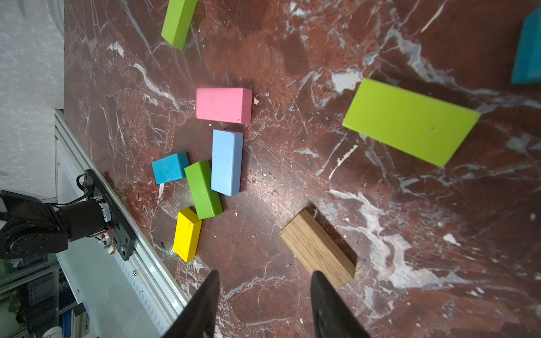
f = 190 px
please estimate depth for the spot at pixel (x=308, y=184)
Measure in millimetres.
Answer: 164 millimetres
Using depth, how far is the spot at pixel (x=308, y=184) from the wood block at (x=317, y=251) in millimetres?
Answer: 51 millimetres
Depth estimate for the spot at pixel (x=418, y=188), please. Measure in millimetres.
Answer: 126 millimetres
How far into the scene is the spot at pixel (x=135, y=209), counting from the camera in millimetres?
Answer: 337 millimetres
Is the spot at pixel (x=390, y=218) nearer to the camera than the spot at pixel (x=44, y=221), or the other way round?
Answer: The spot at pixel (x=390, y=218)
